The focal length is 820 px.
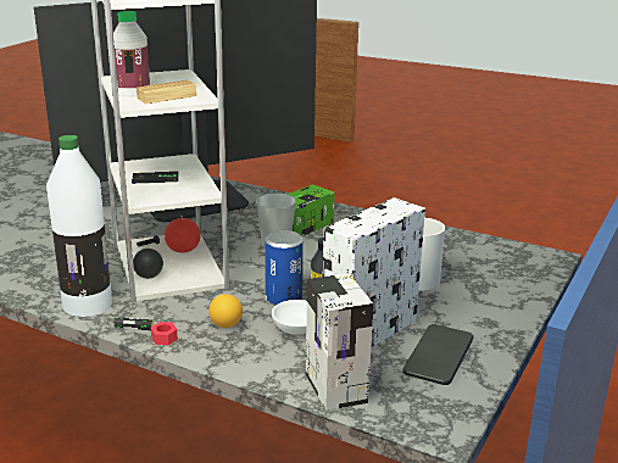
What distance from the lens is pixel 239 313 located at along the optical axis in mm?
1357

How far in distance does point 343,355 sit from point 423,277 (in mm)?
395

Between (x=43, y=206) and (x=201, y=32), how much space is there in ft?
1.766

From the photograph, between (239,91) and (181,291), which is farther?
(239,91)

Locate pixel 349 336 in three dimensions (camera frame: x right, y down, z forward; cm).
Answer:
(5.5, 14.6, 113.7)

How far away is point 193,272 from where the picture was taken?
153.6 centimetres

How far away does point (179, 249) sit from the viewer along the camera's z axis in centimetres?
158.2

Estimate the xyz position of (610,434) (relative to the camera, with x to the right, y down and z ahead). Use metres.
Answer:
(0.786, 0.532, 2.205)

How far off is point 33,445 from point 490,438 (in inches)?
47.08

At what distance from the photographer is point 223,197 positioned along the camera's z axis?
1.422 m

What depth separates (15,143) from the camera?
7.334ft

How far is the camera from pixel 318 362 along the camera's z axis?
3.881ft

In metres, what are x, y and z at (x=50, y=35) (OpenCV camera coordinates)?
(-0.507, -0.385, 1.582)

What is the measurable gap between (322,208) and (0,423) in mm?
1125

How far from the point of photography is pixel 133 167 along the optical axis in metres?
1.558

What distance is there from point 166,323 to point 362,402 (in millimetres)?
362

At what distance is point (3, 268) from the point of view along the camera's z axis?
1.556 metres

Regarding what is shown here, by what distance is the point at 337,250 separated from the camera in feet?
4.077

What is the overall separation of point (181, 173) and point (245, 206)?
12.88 inches
